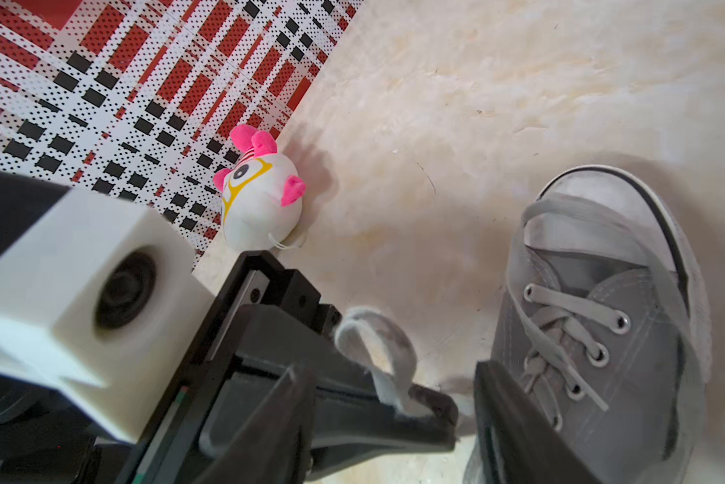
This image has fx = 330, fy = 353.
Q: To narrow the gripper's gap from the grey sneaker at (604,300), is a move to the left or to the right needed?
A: Right
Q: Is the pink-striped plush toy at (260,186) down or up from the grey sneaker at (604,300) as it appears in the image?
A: Up
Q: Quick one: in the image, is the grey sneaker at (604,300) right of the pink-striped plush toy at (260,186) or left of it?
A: Right
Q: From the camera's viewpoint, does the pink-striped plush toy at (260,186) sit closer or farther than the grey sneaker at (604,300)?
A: Farther
